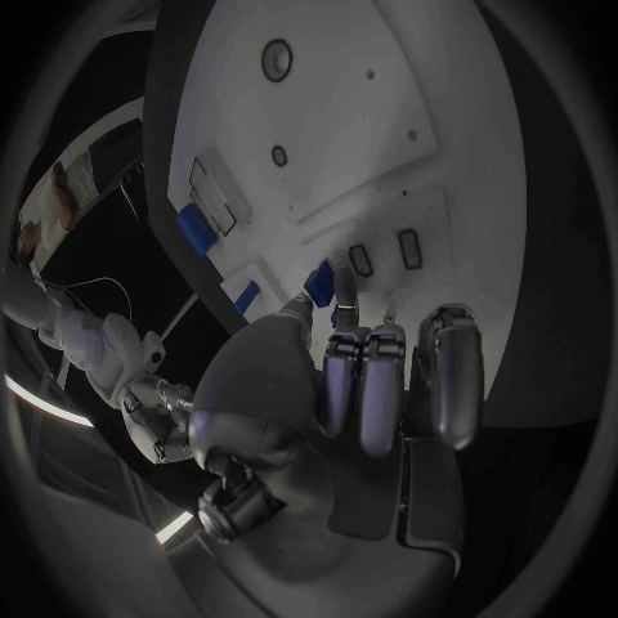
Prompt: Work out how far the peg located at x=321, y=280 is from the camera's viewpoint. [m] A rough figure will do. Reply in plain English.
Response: Relative to the camera, the peg located at x=321, y=280 sits at a depth of 0.14 meters.

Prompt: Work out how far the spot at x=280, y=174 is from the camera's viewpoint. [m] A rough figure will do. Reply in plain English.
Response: Relative to the camera, the spot at x=280, y=174 sits at a depth of 0.11 meters.

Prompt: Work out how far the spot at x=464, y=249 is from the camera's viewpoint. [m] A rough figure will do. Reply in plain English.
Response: Relative to the camera, the spot at x=464, y=249 sits at a depth of 0.08 meters.

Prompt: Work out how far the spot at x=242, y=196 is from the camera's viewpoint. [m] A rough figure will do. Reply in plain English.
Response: Relative to the camera, the spot at x=242, y=196 sits at a depth of 0.15 meters.

